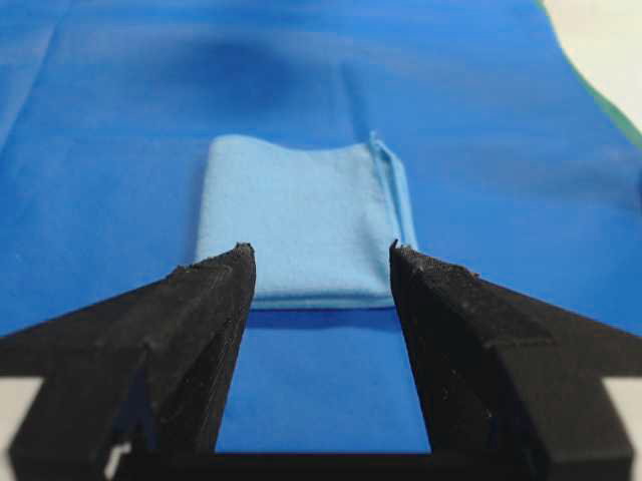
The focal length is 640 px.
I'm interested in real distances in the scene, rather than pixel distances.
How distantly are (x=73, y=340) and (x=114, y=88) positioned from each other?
0.499 meters

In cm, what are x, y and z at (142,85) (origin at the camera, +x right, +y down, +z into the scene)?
(-14.7, -13.3, 56.0)

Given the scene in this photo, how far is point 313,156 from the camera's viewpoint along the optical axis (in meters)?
0.491

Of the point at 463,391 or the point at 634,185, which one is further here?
the point at 634,185

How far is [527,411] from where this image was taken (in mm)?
86

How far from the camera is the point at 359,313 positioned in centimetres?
40.6

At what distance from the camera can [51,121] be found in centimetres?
51.4

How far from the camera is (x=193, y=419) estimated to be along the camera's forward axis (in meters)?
0.126

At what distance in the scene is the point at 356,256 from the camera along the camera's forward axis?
41.5cm

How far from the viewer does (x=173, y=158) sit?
1.624ft

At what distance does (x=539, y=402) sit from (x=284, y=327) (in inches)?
12.27

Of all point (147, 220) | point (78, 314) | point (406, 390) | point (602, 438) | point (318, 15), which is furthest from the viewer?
point (318, 15)

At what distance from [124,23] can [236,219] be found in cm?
31.8

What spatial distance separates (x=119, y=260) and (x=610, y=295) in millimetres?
332

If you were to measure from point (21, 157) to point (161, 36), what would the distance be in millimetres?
210

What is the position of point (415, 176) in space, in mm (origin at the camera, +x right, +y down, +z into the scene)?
(84, -47, 506)

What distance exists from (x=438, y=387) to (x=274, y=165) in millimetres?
358

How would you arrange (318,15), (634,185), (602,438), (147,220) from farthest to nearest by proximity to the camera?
(318,15)
(634,185)
(147,220)
(602,438)

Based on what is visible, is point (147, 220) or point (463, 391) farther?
point (147, 220)

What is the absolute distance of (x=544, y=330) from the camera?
0.096m

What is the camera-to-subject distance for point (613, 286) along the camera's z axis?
443 mm

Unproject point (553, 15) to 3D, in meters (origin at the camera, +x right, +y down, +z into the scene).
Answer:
(0.285, -0.259, 0.745)

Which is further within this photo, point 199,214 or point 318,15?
point 318,15
